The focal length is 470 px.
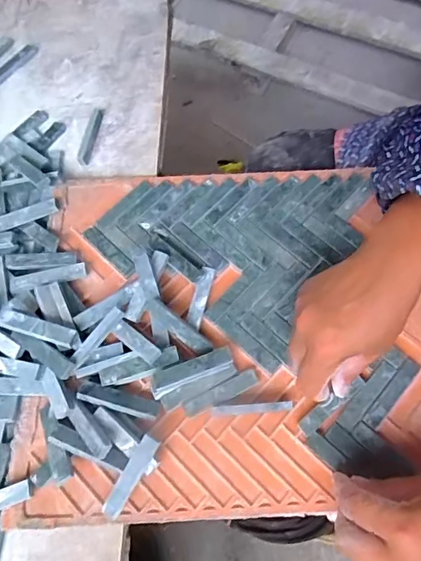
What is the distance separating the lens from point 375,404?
369 mm

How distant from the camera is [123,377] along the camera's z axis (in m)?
0.387

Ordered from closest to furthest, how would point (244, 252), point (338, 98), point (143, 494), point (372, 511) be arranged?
point (372, 511), point (143, 494), point (244, 252), point (338, 98)

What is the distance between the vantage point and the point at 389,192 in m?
0.324

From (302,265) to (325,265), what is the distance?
2.1cm

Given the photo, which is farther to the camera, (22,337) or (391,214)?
(22,337)

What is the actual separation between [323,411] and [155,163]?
11.18 inches

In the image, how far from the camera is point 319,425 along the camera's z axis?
1.203ft

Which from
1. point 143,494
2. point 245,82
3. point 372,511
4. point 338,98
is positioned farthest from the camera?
point 245,82

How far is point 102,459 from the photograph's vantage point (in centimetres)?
36.3

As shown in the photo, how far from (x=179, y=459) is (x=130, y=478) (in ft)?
0.128

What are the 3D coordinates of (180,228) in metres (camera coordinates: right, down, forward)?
(-0.026, -0.049, 0.437)

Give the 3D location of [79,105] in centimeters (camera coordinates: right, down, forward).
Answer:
(-13.8, -18.9, 51.3)

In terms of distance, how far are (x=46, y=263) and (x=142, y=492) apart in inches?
8.18

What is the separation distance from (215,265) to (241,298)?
0.038 metres

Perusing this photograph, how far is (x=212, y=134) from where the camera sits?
104.5cm

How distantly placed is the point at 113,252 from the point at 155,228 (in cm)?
4.3

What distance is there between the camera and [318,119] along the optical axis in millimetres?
971

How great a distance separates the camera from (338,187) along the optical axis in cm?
43.6

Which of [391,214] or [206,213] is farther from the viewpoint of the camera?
[206,213]

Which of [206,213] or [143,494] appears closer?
[143,494]

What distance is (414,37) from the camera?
97.0 cm

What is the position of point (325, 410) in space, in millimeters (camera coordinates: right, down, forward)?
(92, 102, 368)
